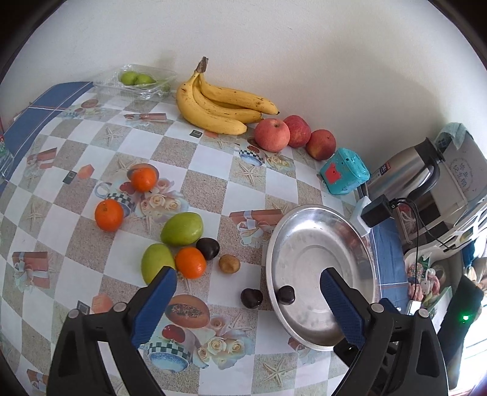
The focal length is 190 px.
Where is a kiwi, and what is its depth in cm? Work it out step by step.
Location: (229, 263)
Edge pixels: (218, 264), (240, 264)
Apparent size = 240 - 218 = 22 px
Actual size ≈ 2.7 cm
Depth = focal length × actual size / apparent size = 190 × 2.7 / 22 = 23.3 cm
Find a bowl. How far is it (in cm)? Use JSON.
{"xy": [360, 245], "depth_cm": 31.3}
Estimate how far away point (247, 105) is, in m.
0.353
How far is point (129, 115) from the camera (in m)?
0.289
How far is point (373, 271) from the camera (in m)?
0.286
